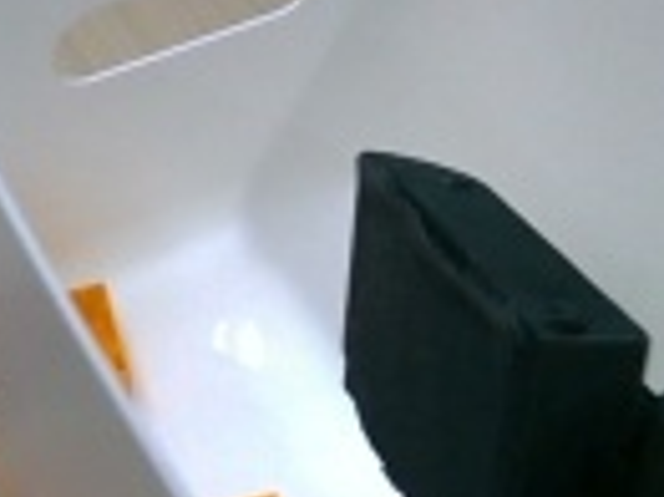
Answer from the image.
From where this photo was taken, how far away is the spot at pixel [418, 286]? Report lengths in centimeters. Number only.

9.0

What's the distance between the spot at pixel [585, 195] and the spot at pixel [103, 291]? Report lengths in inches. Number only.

5.4

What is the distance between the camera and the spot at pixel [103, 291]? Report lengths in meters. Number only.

0.309

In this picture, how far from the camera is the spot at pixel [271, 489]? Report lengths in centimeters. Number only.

31.7

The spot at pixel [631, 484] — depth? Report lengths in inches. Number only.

3.1

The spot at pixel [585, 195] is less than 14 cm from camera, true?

no

